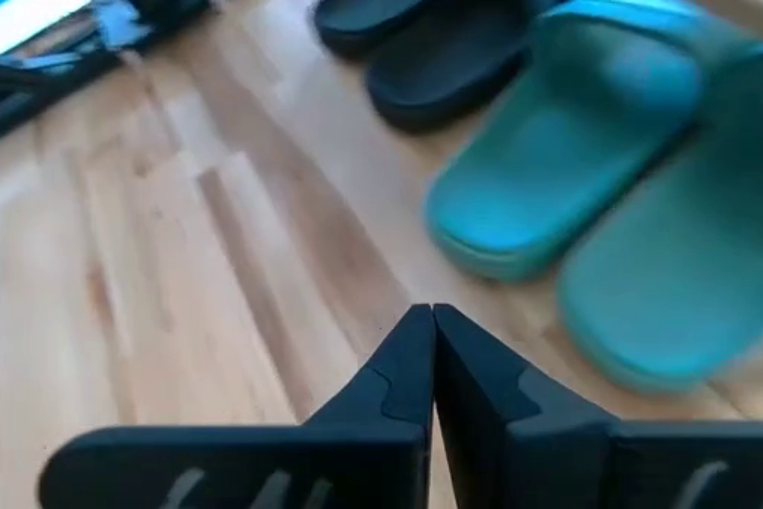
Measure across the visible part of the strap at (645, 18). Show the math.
True span ≈ 9.6 cm
Opposite edges: (570, 0), (750, 44)
Apparent span = sqrt((750 - 570)^2 + (44 - 0)^2) = 185 px
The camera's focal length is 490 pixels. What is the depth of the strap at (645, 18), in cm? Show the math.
Distance from the camera = focal length * true span / apparent span = 490 * 9.6 / 185 = 25.4 cm
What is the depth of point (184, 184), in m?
0.378
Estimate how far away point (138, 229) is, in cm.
36.7
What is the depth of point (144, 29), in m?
0.479
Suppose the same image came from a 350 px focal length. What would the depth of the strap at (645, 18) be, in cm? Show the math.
Distance from the camera = focal length * true span / apparent span = 350 * 9.6 / 185 = 18.2 cm
